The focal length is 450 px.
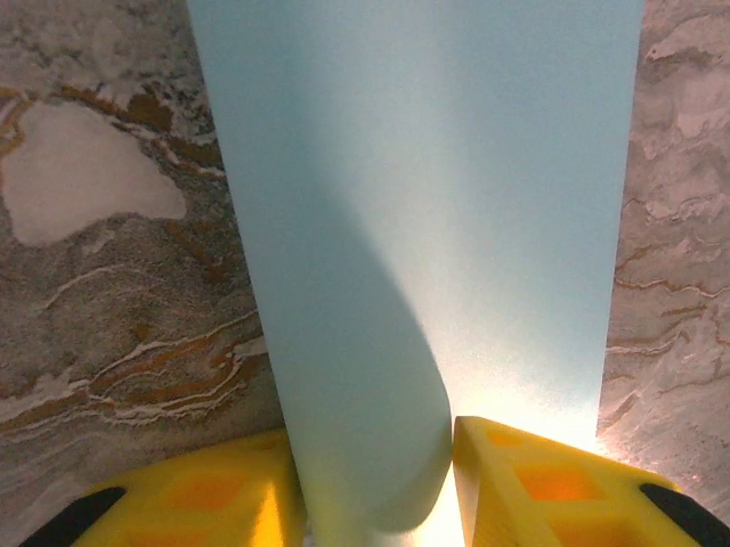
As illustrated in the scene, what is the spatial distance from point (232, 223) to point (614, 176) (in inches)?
3.28

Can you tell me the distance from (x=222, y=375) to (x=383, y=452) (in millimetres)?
32

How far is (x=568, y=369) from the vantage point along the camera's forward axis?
4.47 inches

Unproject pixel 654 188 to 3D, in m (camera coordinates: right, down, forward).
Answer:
(0.071, -0.021, 0.110)

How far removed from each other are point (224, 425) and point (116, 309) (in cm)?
2.9

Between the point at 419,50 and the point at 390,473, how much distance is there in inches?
2.86

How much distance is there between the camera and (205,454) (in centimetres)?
7.4

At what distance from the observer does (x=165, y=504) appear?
6.1cm

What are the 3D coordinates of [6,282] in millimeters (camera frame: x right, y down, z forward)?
(-50, 1, 60)

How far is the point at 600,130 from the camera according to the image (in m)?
0.092

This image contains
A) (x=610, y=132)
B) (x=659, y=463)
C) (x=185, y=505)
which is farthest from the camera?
(x=659, y=463)

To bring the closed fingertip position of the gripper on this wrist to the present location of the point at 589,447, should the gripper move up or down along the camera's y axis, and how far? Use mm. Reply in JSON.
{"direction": "down", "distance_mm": 18}

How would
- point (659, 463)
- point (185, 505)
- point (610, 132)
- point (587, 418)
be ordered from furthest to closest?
point (659, 463) > point (587, 418) > point (610, 132) > point (185, 505)

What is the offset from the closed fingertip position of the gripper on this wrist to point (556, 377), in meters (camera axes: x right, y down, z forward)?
(0.045, -0.009, 0.019)

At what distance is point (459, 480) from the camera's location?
8.8 cm

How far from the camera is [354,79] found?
0.207ft

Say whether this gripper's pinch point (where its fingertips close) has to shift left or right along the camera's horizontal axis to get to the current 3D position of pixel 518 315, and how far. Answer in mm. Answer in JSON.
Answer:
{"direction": "right", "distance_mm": 31}

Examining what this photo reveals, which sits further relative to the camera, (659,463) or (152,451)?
(659,463)

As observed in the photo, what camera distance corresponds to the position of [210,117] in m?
0.064

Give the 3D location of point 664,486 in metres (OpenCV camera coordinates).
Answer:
(0.042, 0.030, 0.063)

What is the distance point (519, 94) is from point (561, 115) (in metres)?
0.012

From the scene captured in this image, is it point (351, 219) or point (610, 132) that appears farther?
point (610, 132)

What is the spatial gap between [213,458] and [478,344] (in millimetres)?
54

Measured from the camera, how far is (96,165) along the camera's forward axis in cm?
6.0

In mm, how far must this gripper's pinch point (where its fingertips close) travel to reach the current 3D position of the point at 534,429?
46

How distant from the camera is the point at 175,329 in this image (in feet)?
0.236
